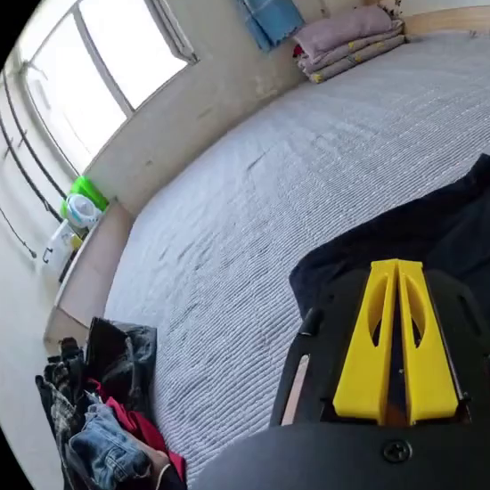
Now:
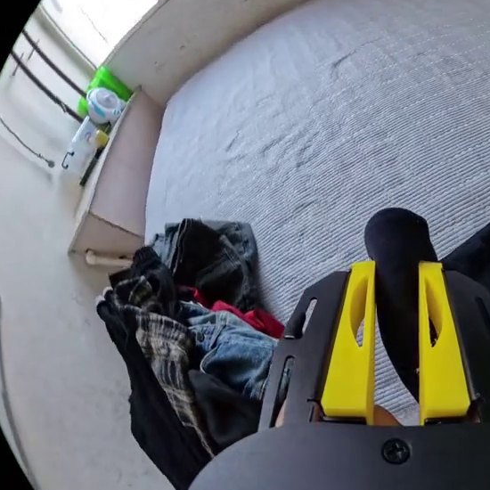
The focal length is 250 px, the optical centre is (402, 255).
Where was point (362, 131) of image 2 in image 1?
[248, 223]
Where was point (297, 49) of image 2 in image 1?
[230, 158]
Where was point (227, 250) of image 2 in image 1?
[127, 352]
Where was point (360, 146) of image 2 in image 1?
[242, 239]
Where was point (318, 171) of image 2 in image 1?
[208, 272]
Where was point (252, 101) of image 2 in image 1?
[187, 211]
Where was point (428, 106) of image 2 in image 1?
[312, 183]
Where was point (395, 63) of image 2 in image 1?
[295, 151]
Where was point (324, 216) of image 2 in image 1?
[201, 317]
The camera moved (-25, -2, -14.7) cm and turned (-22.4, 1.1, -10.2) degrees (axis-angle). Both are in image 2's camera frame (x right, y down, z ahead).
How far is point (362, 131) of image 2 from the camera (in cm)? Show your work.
In image 1: (248, 223)
Lens distortion: too large to triangulate
Depth by eye ~ 61.5 cm
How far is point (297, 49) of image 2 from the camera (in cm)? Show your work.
In image 1: (230, 158)
Lens distortion: too large to triangulate
Depth by eye ~ 85.8 cm
